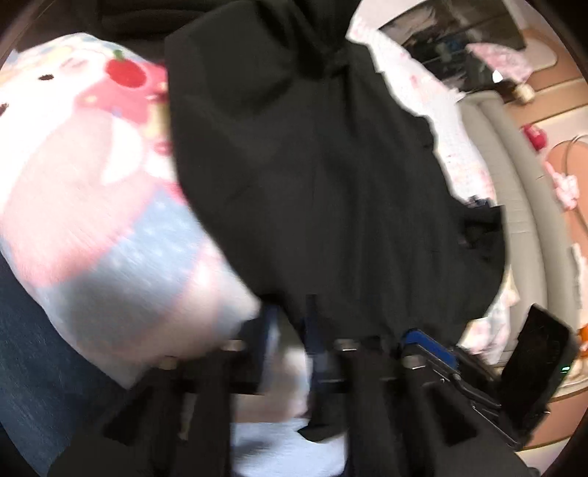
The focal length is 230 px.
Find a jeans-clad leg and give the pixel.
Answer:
(33,349)

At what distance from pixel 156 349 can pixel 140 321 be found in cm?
1.6

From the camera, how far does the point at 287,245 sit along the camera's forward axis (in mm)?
135

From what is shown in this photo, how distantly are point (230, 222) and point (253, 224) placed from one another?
13 mm

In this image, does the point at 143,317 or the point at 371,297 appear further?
the point at 371,297

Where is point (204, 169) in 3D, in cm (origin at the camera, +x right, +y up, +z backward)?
(-4.9, 4.3, -11.8)

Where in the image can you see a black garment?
(331, 184)

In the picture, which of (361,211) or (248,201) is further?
(361,211)

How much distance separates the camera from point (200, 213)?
0.118m

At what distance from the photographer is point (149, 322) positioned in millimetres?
92

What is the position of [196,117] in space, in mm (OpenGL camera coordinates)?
(-57, 78, -115)

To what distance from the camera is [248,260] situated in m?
0.126

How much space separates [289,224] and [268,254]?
0.024 m

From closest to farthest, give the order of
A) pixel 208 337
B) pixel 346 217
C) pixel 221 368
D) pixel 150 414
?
pixel 150 414 → pixel 221 368 → pixel 208 337 → pixel 346 217

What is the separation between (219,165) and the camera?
12.1cm

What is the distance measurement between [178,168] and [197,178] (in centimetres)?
1.3

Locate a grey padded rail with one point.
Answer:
(515, 184)

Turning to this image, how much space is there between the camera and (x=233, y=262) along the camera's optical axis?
127 mm

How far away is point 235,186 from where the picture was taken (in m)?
0.124

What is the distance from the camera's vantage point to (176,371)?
0.221ft
